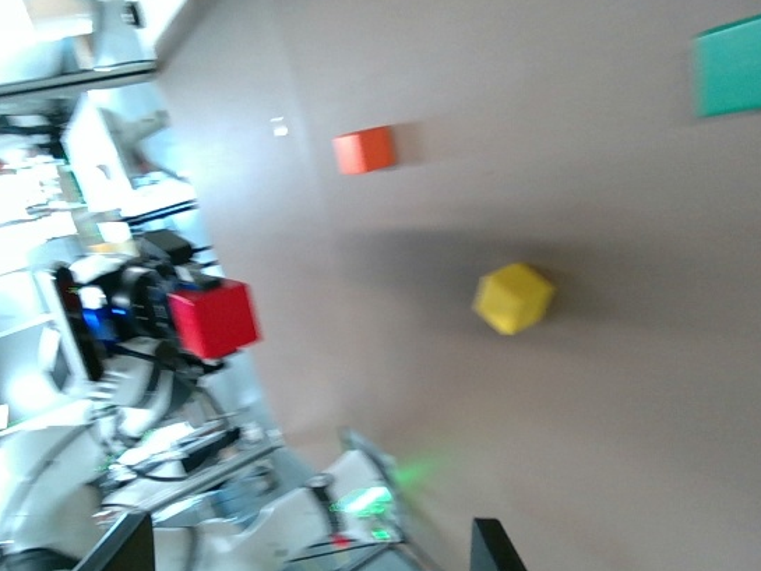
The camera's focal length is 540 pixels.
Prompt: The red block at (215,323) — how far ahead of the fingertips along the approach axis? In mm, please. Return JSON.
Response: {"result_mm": 264}

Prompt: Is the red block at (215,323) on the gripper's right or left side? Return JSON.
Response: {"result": "left"}

